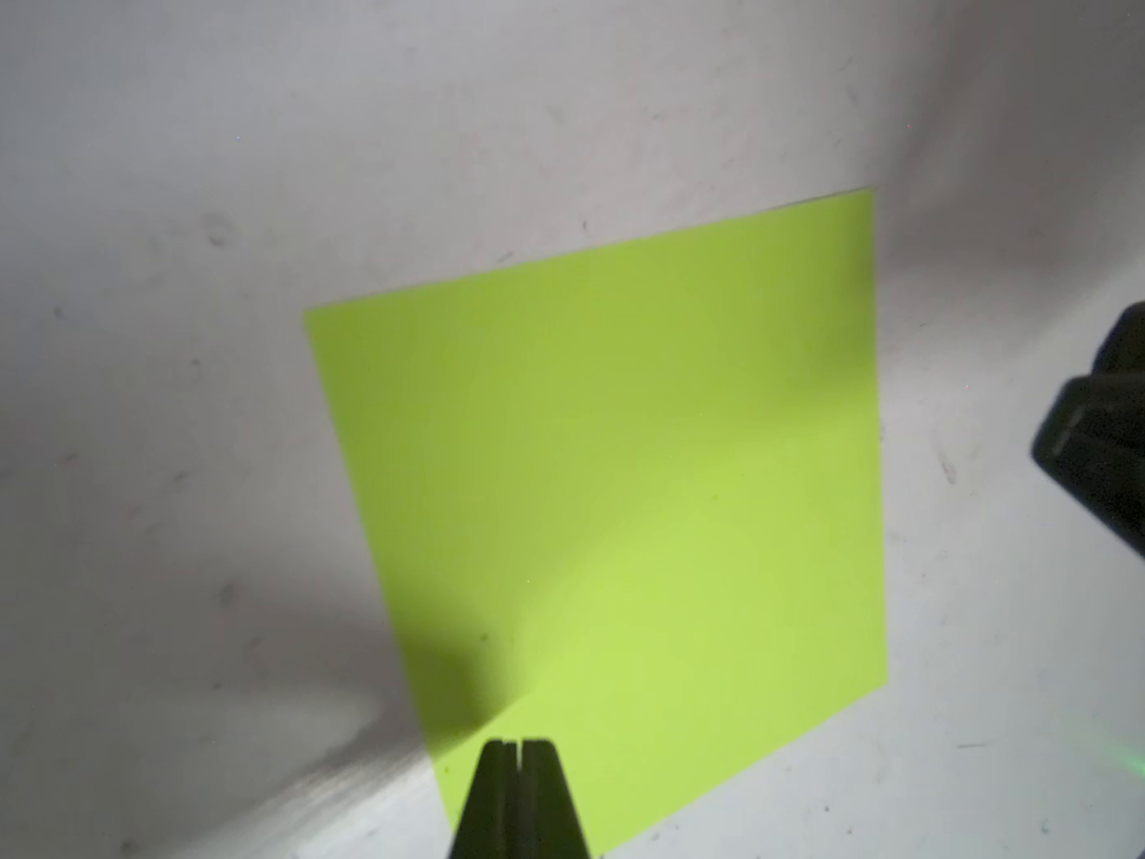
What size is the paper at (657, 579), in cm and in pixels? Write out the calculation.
Real span ≈ 11.6 cm
Opposite edges: (587, 251), (704, 792)
Apparent span = √((704 − 587)² + (792 − 251)²) = 554 px
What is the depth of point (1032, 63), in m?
0.12
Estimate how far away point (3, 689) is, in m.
0.07
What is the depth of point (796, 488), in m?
0.12
